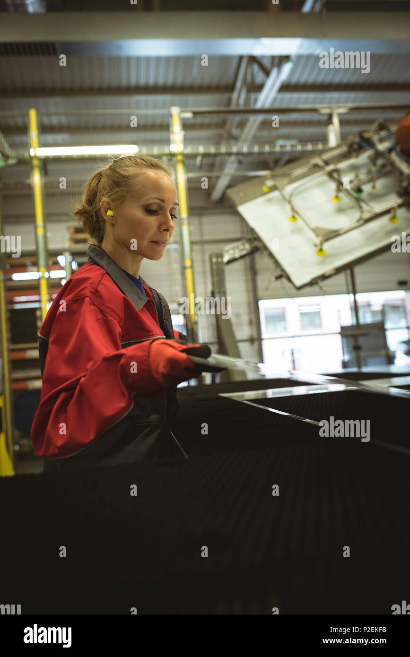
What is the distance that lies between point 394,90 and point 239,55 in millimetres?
2777

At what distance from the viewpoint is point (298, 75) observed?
646cm

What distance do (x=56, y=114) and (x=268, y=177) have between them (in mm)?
1869

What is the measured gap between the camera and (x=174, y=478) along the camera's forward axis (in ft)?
1.35

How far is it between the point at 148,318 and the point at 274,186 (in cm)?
284

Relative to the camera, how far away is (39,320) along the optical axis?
3.87 metres

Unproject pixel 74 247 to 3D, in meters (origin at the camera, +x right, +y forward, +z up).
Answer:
(-1.40, 5.09, 0.87)

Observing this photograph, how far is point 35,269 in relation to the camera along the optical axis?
19.6 feet

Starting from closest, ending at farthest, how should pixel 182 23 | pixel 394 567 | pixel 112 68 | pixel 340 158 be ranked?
1. pixel 394 567
2. pixel 340 158
3. pixel 182 23
4. pixel 112 68

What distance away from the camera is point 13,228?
746cm

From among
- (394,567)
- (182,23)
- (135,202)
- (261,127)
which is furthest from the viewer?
(261,127)

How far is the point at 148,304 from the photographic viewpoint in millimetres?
573

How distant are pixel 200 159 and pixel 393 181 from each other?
150cm

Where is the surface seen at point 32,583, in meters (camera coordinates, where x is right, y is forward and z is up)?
(-0.13, 0.37, -0.20)

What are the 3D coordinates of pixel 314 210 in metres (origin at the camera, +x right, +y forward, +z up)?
(0.74, 3.22, 0.80)

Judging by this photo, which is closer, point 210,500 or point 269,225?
point 210,500

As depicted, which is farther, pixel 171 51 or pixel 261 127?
pixel 261 127

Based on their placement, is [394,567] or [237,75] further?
[237,75]

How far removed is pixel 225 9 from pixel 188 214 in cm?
259

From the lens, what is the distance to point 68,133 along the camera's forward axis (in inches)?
271

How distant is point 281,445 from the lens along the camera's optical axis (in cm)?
48

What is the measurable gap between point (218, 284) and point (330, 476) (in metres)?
3.20

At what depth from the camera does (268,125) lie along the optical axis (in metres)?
7.03
